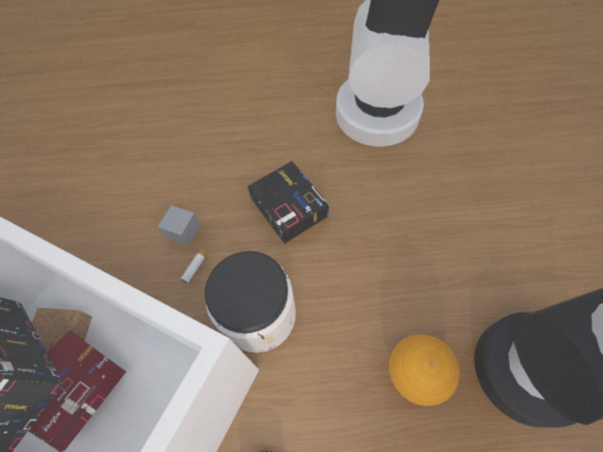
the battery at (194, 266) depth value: 0.484 m
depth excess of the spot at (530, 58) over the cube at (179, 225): 0.164 m
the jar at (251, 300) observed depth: 0.368 m
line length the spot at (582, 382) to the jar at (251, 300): 0.268 m
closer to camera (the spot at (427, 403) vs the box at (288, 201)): the spot at (427, 403)
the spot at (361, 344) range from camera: 0.444 m
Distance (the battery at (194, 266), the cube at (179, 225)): 0.054 m
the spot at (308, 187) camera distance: 0.505 m
